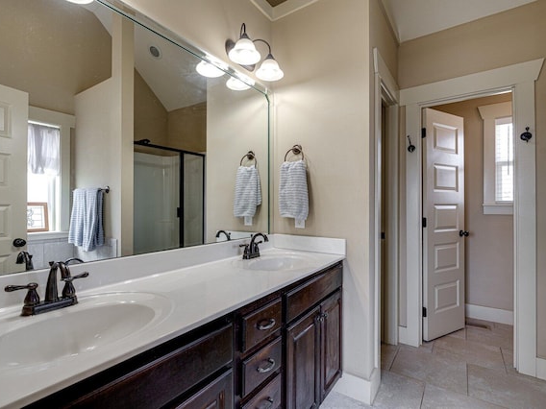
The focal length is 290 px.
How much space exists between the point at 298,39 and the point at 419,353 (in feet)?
8.66

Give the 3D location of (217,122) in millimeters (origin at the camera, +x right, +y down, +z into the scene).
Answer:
(-370, -546, 1908)

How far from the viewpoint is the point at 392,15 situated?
2368 mm

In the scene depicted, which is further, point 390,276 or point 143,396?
point 390,276

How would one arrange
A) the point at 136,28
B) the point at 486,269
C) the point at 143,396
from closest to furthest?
the point at 143,396, the point at 136,28, the point at 486,269

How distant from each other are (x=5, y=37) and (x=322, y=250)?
1840 mm

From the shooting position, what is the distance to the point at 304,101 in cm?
209

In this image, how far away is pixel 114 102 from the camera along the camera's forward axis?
1.25 metres

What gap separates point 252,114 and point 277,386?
67.9 inches

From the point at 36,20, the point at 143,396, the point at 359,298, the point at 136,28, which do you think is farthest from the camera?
the point at 359,298

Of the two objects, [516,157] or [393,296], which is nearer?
[516,157]

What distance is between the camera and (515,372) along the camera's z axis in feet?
7.01

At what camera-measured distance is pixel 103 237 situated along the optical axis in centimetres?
121

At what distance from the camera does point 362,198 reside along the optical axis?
6.01 ft

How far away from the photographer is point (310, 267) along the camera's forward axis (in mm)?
1570

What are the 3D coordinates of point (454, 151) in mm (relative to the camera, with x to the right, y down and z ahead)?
(1711, -506, 2806)

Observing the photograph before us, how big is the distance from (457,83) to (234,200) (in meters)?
2.03

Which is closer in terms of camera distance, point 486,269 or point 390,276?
point 390,276

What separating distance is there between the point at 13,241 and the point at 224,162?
47.7 inches

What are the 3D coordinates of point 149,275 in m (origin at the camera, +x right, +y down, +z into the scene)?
(-0.58, 0.33, 1.33)

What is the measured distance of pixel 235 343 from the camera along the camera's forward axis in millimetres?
1013

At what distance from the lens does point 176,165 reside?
5.19 ft

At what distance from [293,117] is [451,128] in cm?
165
